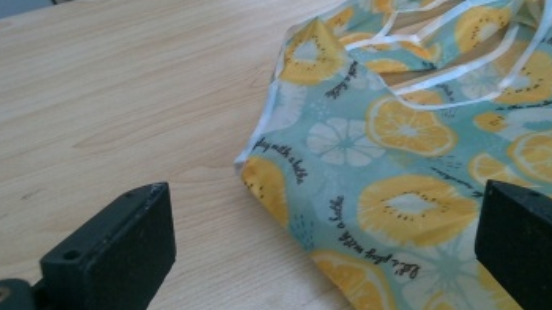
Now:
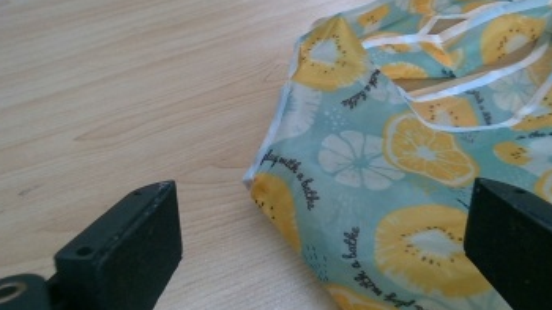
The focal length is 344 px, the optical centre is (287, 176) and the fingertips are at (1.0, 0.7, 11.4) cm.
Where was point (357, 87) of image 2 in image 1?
[338, 79]
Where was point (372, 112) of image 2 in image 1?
[355, 99]
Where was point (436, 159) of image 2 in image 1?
[417, 135]
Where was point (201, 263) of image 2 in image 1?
[193, 255]
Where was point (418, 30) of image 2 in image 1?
[382, 27]
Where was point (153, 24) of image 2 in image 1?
[146, 38]
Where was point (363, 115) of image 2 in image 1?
[346, 103]
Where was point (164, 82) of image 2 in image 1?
[157, 91]
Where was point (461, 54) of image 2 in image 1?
[439, 48]
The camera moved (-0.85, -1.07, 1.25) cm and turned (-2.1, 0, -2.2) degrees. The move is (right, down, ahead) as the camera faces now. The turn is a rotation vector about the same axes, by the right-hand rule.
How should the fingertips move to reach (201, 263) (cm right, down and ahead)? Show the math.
Same point in image 1: (193, 255)
Lens distortion: small
Without the rotation = (193, 255) rotated by (2.1, 0, 2.2) degrees = (191, 238)
Shift in y = 238 - 263 = -25 px
Pixels from centre = 238 - 176 = 62 px
Depth = (focal length * move down - pixels from centre * move ahead) / shift = (344 * (-1.07) - 62 * 1.25) / (-25) = (-368.08 - 77.5) / (-25) = -445.58 / (-25) = 17.8 cm
Right of the camera = (x - centre x) * depth / focal length = (201 - 287) * 17.8 / 344 = -4.5 cm
Down from the camera = (y - centre y) * depth / focal length = (263 - 176) * 17.8 / 344 = 4.5 cm
From the fingertips = (right, down, depth) - fingertips = (-4.5, 4.5, 17.8) - (1.0, 0.7, 11.4) = (-5.5, 3.8, 6.4) cm
Would closing now pinch that exact spot? no
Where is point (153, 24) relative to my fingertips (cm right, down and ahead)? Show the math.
Same point in image 1: (146, 38)
Lens distortion: small
Without the rotation = (146, 38) rotated by (2.1, 0, 2.2) degrees = (149, 18)
Shift in y = 18 - 24 = -6 px, too small to triangulate
Estimated depth: about 26.9 cm
Right of the camera: about -10.6 cm
Down from the camera: about -12.1 cm
From the fingertips = (right, down, depth) - fingertips = (-10.6, -12.1, 26.9) - (1.0, 0.7, 11.4) = (-11.6, -12.8, 15.5) cm
Would closing now pinch that exact spot? no
